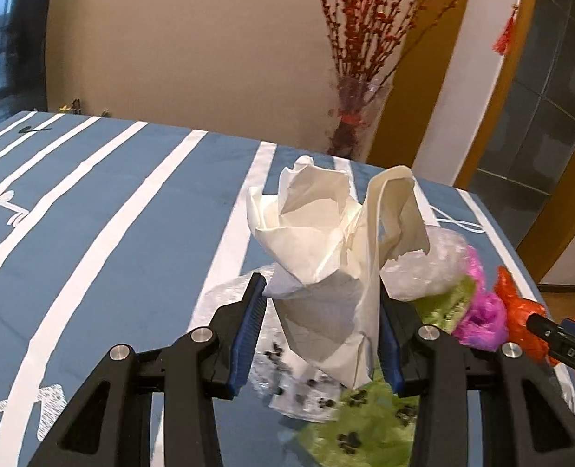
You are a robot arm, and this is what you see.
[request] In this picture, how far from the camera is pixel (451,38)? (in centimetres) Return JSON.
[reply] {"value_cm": 60.0}
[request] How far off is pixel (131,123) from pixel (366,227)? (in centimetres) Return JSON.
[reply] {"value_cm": 55.3}
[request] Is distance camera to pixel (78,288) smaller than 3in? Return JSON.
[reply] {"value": false}
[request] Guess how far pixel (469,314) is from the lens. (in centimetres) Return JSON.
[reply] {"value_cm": 19.7}
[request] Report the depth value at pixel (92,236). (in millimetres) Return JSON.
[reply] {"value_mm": 255}
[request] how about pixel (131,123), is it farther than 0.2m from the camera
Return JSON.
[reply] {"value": true}
